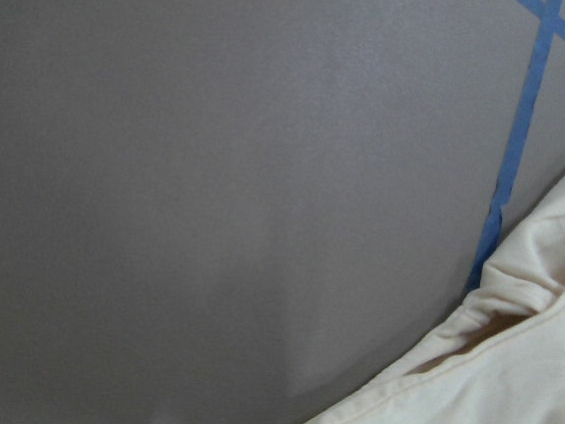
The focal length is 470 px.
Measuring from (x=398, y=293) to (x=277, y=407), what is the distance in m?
0.063

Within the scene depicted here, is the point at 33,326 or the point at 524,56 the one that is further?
the point at 524,56

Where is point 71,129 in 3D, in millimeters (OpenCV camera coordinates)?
(-65, -25, 142)

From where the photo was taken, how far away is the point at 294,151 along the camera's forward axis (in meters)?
0.171

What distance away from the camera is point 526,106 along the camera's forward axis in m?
0.221

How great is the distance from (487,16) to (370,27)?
0.066 meters

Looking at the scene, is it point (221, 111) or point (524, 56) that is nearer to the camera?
point (221, 111)

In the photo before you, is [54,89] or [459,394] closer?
[54,89]

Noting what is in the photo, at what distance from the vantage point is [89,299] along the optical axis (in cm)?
13.9

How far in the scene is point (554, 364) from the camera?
0.190 m

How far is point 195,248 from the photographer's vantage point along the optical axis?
15.3 centimetres

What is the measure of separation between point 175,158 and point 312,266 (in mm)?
61

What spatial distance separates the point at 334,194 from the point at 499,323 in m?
0.085

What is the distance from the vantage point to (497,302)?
0.185 m

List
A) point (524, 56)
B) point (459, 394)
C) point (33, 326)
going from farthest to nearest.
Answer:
point (524, 56) > point (459, 394) > point (33, 326)

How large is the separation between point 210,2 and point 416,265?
12.5cm

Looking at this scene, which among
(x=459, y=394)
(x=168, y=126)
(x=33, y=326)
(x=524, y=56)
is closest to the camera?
(x=33, y=326)

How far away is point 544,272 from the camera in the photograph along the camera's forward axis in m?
0.198

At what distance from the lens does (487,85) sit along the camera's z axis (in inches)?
8.34

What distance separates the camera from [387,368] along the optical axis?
0.575ft

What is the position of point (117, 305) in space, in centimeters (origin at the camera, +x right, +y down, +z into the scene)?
(-5.1, 2.9, 14.2)

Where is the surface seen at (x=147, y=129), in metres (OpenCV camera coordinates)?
(-0.044, -0.027, 0.151)

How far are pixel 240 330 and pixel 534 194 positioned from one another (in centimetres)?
15.1
